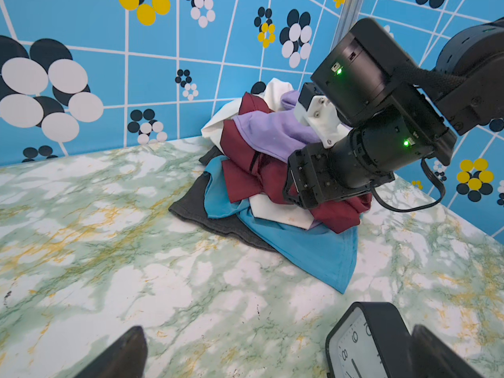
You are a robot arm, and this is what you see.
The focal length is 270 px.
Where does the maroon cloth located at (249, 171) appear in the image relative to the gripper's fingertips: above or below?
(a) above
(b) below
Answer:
(a) above
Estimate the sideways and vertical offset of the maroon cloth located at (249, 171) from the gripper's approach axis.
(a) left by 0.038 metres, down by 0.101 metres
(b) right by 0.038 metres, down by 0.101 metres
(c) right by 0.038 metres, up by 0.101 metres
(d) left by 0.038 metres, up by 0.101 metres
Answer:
(a) left by 0.038 metres, down by 0.101 metres
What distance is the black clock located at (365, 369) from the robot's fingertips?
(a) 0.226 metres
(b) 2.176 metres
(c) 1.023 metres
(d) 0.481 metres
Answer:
(a) 0.226 metres
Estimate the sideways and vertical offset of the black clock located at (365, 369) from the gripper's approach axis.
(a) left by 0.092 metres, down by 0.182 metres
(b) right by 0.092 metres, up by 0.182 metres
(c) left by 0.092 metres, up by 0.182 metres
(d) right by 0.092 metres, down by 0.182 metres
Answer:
(d) right by 0.092 metres, down by 0.182 metres
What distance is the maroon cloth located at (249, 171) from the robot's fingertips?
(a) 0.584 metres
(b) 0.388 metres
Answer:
(b) 0.388 metres
